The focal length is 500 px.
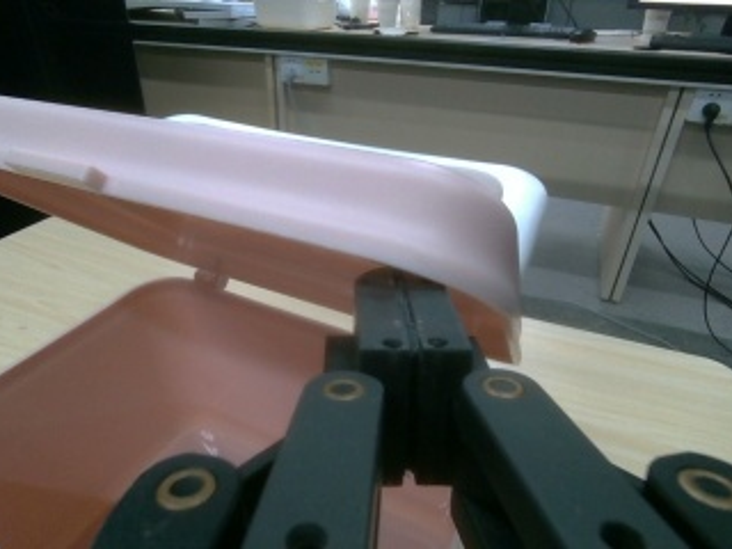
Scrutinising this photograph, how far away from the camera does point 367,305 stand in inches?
3.74

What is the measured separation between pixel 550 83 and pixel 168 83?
4.041 feet

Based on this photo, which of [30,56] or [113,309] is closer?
[113,309]

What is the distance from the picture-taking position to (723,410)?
38.9 cm

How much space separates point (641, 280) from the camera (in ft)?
5.56

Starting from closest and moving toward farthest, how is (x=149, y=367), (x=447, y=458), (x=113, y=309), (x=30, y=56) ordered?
(x=447, y=458) → (x=113, y=309) → (x=149, y=367) → (x=30, y=56)

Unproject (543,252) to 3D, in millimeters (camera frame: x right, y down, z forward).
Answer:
(655, -81, 1859)

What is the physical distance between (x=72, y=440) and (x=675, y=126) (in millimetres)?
1508

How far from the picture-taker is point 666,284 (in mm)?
1675

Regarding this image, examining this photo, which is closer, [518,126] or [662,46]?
[662,46]

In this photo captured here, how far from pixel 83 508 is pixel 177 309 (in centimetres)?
12.6

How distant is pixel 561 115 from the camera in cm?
140.5

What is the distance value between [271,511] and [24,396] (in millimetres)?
251

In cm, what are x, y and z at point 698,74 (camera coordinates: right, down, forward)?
(74.5, -44.9, 113.1)

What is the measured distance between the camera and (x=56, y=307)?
0.48 m

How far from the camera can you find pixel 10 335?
0.44 m

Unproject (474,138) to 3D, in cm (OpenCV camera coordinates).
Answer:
(32.6, -41.0, 150.5)

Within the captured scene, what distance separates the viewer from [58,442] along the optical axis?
0.26 m

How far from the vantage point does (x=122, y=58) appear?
1.29 metres

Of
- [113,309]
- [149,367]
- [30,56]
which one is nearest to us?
[113,309]

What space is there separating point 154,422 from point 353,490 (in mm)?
312

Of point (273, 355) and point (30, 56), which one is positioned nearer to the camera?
point (273, 355)

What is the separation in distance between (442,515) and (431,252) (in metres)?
0.26
